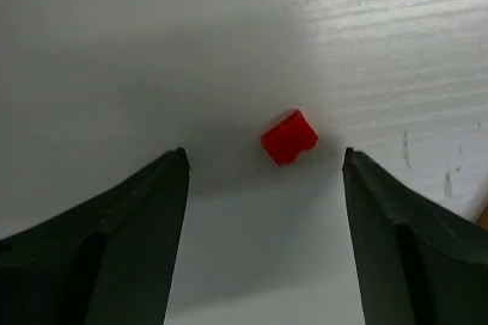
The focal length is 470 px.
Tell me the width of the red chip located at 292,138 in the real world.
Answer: The red chip located at 292,138: about 1.6 centimeters.
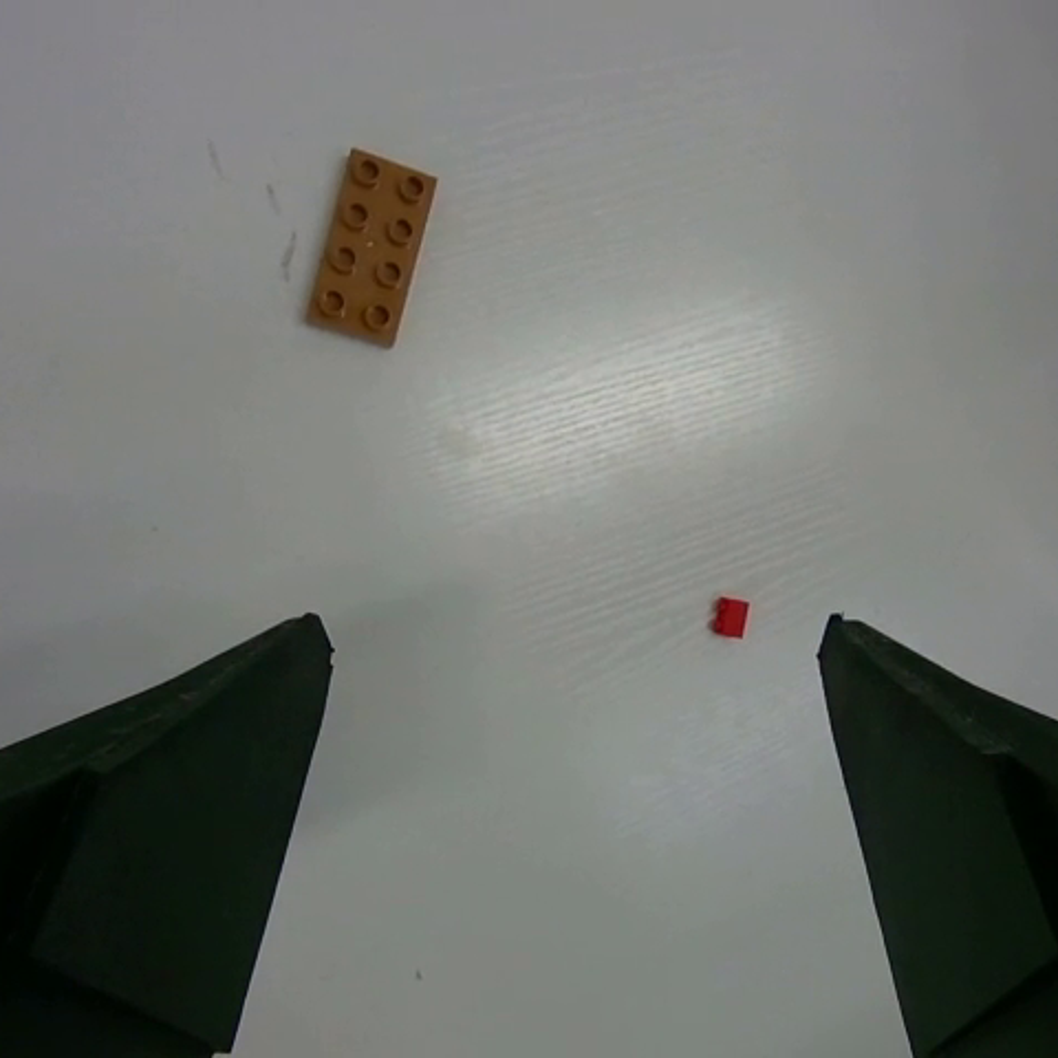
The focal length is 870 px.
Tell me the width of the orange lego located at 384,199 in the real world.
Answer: The orange lego located at 384,199: about 3.2 centimeters.
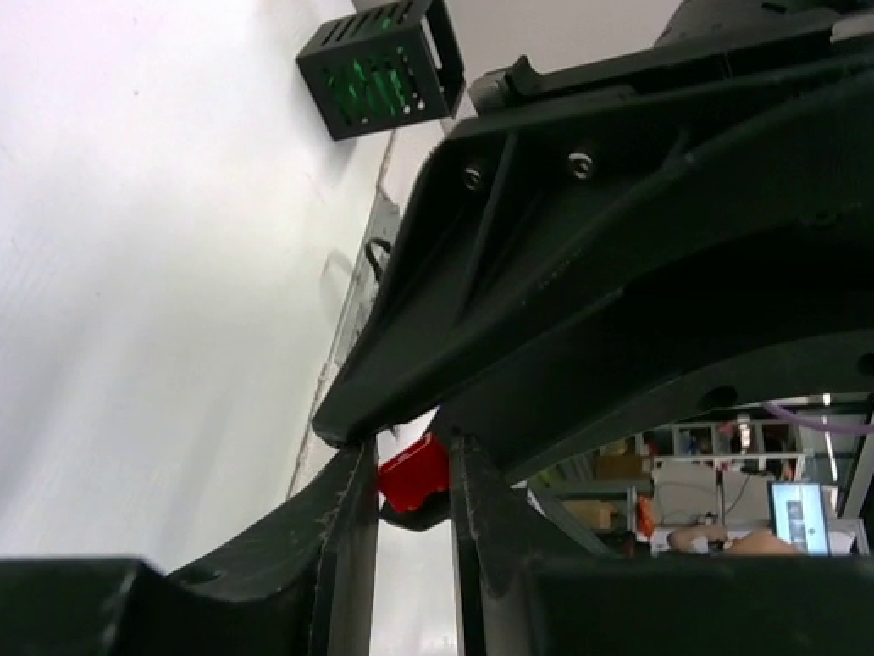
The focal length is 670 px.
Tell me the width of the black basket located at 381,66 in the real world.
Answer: The black basket located at 381,66: about 13.1 centimeters.
